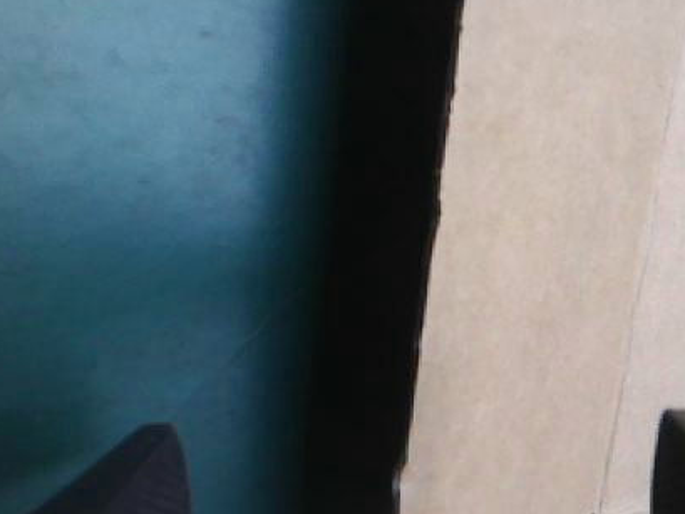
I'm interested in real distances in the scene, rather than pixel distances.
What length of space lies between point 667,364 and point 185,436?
0.475ft

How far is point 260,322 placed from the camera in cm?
15.7

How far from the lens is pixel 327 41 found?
0.493 feet

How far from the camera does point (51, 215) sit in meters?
0.133

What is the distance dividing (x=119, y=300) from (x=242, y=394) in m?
0.031

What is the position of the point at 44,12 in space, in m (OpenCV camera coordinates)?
(-0.043, -0.035, 0.125)

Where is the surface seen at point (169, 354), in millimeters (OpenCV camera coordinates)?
(-30, 17, 148)

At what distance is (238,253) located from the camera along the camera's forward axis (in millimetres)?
151

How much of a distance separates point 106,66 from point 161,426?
2.20 inches

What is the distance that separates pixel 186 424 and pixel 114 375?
1.7cm

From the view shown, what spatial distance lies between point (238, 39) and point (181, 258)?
0.126 feet

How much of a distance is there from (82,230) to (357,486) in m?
0.082

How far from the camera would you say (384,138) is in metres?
0.161

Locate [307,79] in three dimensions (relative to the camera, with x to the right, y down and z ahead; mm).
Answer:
(-6, -32, 150)

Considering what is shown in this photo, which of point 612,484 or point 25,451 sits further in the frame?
point 612,484

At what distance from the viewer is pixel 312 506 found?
0.174 metres

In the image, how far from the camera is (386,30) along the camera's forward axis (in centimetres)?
15.6

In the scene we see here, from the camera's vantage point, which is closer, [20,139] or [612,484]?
[20,139]

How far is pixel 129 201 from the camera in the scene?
0.457ft

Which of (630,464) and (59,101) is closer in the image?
(59,101)

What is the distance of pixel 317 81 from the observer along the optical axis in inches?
5.95
